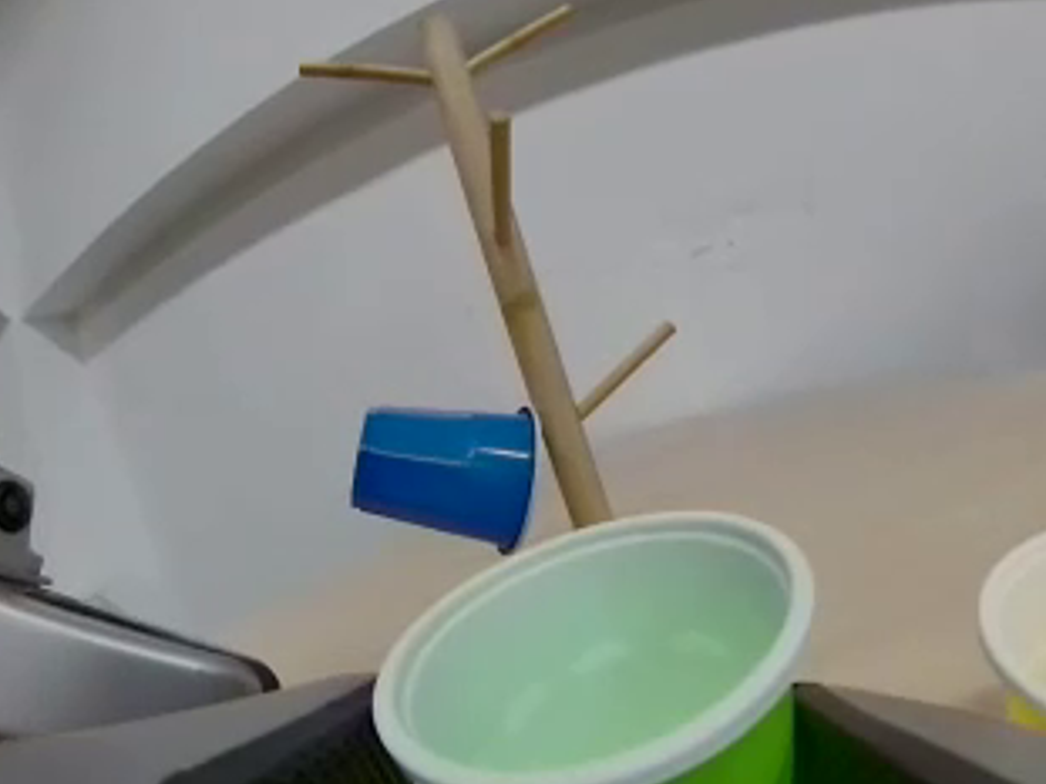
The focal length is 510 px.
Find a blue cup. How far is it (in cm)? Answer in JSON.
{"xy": [449, 469], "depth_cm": 21.1}
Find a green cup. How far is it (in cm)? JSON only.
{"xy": [600, 691], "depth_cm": 11.2}
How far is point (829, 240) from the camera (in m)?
0.748
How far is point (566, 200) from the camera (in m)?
0.798
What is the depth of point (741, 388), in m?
0.810
